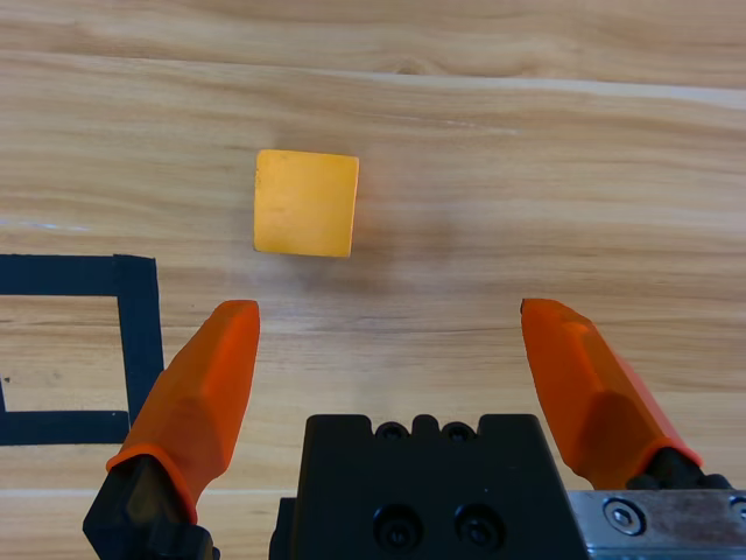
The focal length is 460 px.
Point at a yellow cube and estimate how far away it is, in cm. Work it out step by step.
Location: (304, 198)
Endpoints: (300, 253), (308, 153)
Size in pixels = √((308 - 300)² + (253 - 153)²) = 100 px
Actual size ≈ 3.8 cm
Distance from the camera = focal length · actual size / size in pixels = 460 · 3.8 / 100 = 17.5 cm
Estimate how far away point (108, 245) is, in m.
0.21
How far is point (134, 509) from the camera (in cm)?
7.5
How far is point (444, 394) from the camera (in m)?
0.24
